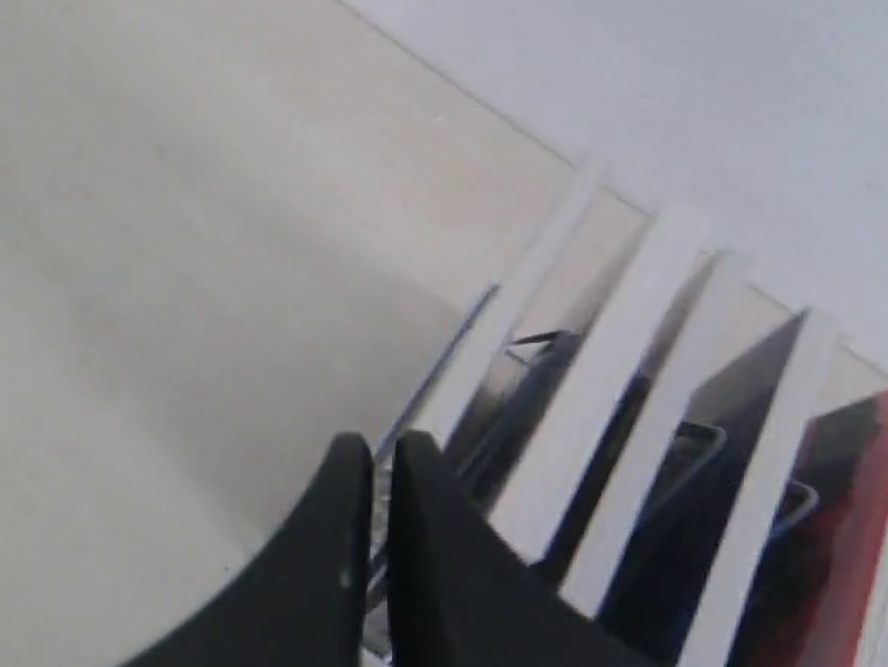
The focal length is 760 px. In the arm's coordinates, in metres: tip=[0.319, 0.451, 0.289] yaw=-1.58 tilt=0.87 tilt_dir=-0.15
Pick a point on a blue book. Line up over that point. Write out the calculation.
Blue book: at (710, 487)
Going straight down, the gripper lands at: (269, 634)
Gap right in the image ~ 0.136 m
Gap up in the image ~ 0.037 m
Image right, in the arm's axes = (cos(yaw), sin(yaw)) = (cos(-1.58), sin(-1.58)) = (-0.009, -1.000)
Image up, in the arm's axes = (-sin(yaw), cos(yaw)) = (1.000, -0.009)
Move = gap right * image right + gap up * image up = 0.136 * (-0.009, -1.000) + 0.037 * (1.000, -0.009) = (0.036, -0.136) m
Goal = tip + move = (0.319, 0.451) + (0.036, -0.136) = (0.355, 0.315) m
Distance to move = sqrt(0.036**2 + (-0.136)**2) = 0.141 m
Lined up before moving (within 0.02 m)? 0.141 >= 0.02, so no
